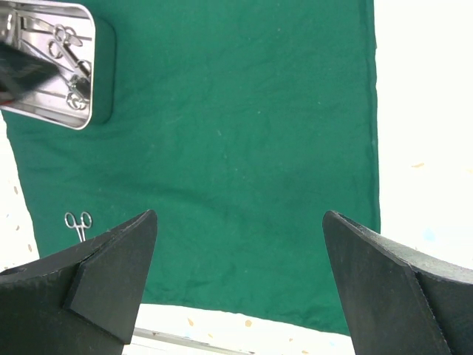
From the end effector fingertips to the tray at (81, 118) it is 409 mm.
